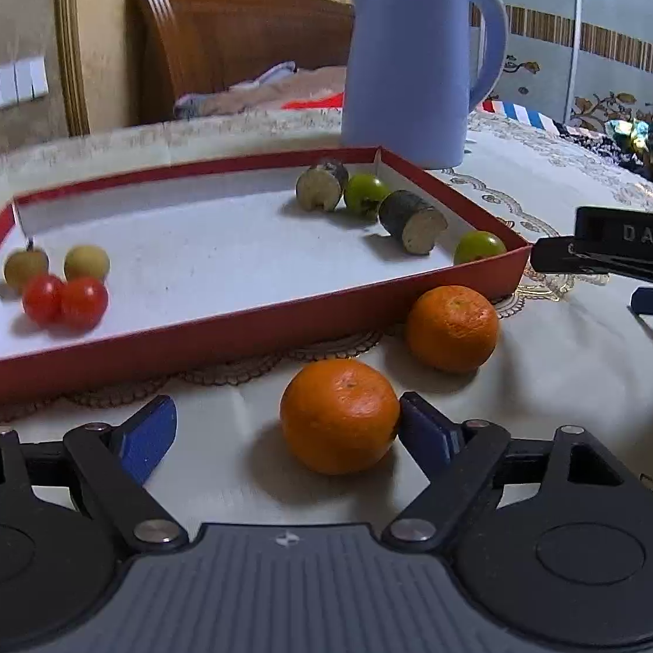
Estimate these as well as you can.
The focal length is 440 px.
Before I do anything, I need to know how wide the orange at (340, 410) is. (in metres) 0.037 metres.
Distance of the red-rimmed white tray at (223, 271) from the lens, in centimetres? 25.7 centimetres.
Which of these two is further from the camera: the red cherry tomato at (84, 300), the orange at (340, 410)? The red cherry tomato.
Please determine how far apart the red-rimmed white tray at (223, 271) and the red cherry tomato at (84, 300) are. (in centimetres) 8.5 centimetres.
